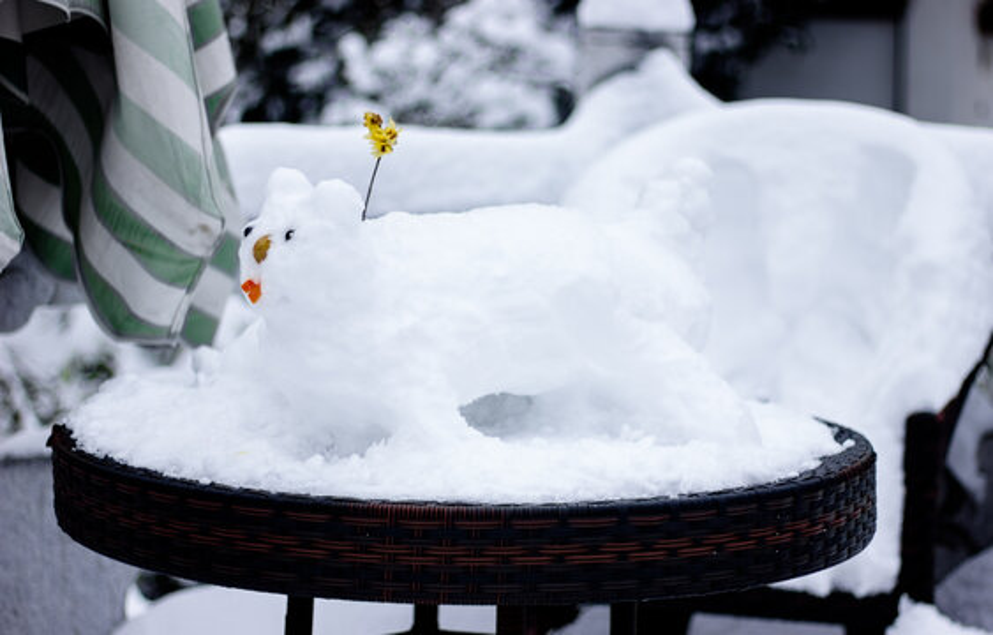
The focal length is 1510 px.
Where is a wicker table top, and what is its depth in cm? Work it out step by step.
Pixel: (466, 537)
Endpoints: (64, 530), (868, 537)
Span in the image = √((868 - 64)² + (537 - 530)²) = 804 px
Physical span ≈ 59.0 cm
Distance = focal length · physical span / span in the image = 1510 · 59.0 / 804 = 110.8 cm
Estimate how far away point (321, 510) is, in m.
1.10
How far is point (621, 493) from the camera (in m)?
1.13
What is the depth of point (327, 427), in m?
1.22
